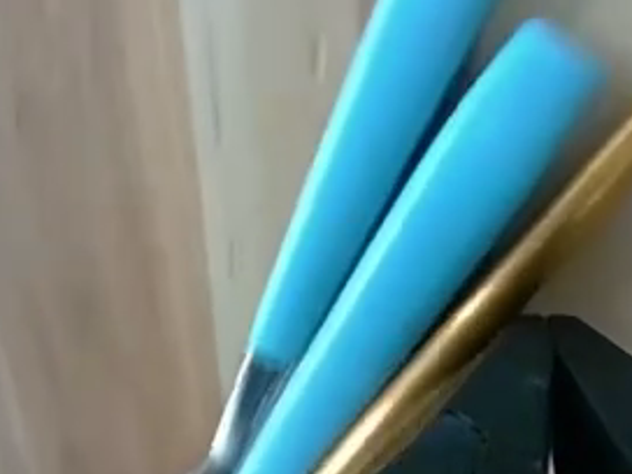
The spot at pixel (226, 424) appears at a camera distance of 11.9 cm.
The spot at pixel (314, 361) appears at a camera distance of 10.6 cm.
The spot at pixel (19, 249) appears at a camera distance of 13.1 cm.
